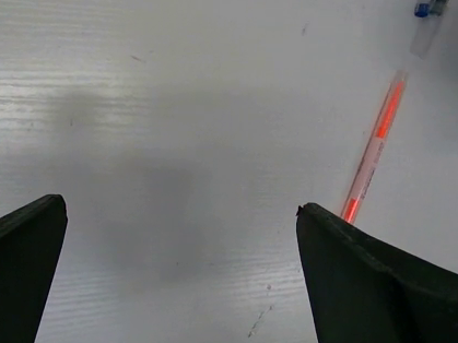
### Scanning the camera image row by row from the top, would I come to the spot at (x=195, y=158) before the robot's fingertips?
yes

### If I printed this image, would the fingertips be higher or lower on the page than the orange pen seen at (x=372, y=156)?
lower

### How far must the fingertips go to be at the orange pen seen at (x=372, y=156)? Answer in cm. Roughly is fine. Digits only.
22

